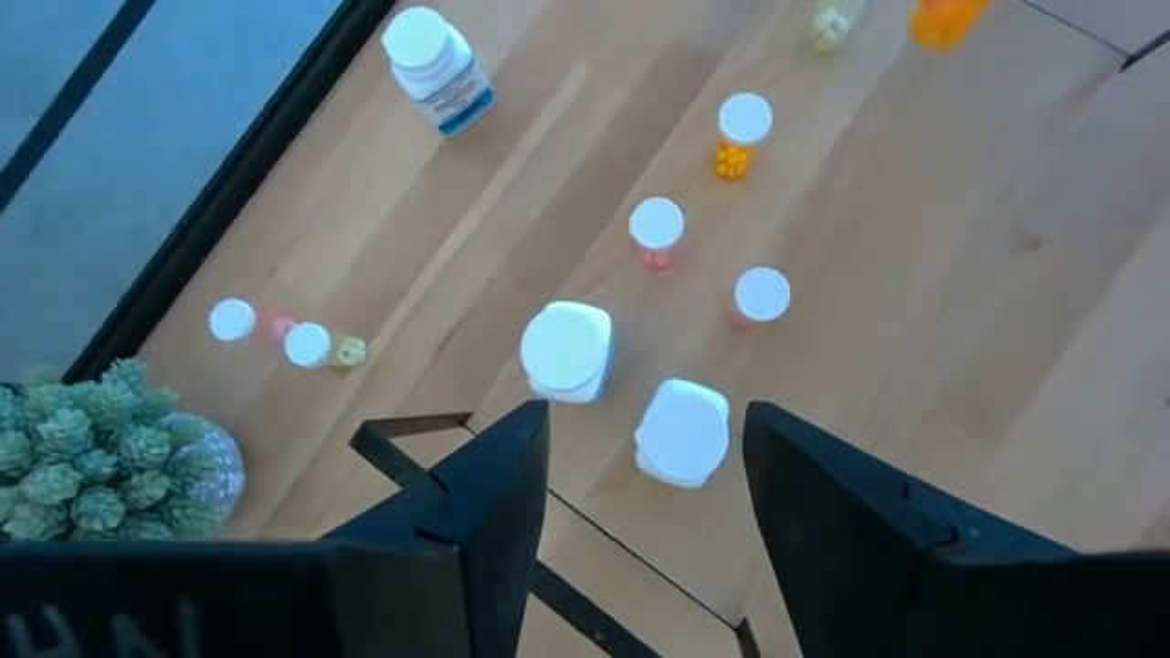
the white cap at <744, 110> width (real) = 0.027 metres
